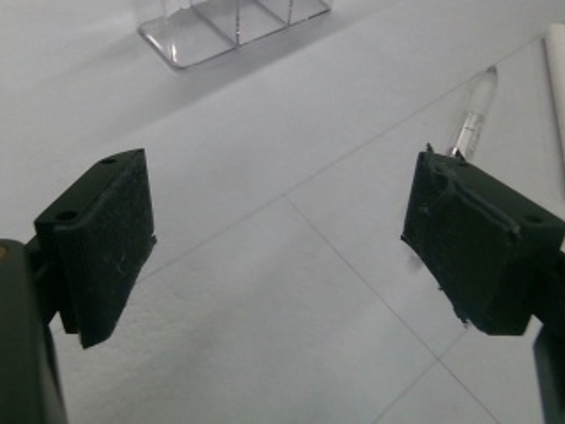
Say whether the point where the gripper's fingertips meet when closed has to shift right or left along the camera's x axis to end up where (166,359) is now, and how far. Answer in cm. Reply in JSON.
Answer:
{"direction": "left", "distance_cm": 3.9}

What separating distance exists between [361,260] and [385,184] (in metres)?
0.045

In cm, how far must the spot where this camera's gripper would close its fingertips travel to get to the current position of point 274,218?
6.8

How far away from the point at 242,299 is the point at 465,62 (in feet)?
0.682

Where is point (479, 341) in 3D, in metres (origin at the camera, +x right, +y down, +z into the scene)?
(0.076, 0.050, 0.154)

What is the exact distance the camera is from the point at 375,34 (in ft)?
0.853

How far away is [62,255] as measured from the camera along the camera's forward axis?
71mm

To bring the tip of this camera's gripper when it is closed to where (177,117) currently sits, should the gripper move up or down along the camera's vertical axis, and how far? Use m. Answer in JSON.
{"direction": "up", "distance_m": 0.047}

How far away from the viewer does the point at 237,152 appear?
194 millimetres

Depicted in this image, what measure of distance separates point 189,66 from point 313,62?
0.076 metres

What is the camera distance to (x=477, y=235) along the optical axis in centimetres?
8.5

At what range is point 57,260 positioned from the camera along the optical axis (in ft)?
0.240

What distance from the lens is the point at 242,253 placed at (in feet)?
0.538

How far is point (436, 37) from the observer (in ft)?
0.859

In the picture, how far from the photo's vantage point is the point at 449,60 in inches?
9.82

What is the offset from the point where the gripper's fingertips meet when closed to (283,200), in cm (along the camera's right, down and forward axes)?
(0.3, -0.1, 7.3)

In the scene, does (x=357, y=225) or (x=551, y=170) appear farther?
(x=551, y=170)

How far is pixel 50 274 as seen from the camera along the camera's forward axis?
0.073 meters

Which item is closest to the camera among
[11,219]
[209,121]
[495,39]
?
[11,219]

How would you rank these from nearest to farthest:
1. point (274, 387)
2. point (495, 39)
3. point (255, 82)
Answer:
point (274, 387)
point (255, 82)
point (495, 39)

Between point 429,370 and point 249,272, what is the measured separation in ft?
0.254

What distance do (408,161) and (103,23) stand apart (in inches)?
8.39

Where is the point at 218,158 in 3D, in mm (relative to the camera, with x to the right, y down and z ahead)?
(-33, -27, 191)

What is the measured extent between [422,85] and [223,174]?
0.134 metres

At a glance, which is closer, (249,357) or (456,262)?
(456,262)

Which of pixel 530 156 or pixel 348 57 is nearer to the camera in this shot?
pixel 530 156

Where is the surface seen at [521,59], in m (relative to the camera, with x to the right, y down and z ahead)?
(0.153, -0.098, 0.257)
